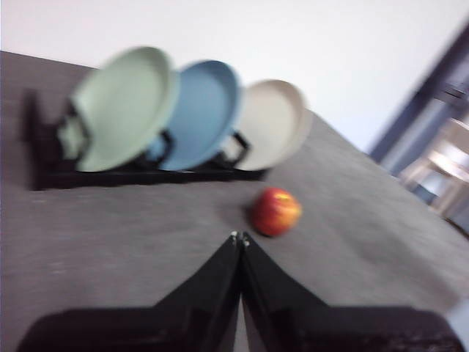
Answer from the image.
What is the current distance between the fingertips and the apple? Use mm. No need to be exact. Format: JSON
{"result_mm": 381}
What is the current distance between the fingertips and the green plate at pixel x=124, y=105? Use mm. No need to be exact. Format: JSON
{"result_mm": 427}
